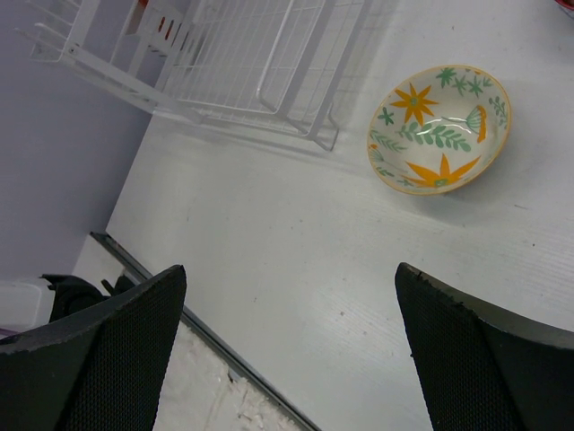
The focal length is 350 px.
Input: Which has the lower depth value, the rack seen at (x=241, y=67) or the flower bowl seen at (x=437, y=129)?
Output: Looks like the flower bowl.
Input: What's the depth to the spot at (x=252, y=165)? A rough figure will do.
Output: The camera is 0.51 metres from the spot at (x=252, y=165).
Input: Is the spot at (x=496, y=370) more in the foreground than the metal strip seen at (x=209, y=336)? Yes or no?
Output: Yes
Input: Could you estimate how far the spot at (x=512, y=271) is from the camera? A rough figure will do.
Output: About 0.29 metres.
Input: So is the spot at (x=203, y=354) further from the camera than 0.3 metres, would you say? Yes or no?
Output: Yes
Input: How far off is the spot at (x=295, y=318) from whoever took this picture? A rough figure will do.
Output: About 0.41 metres.
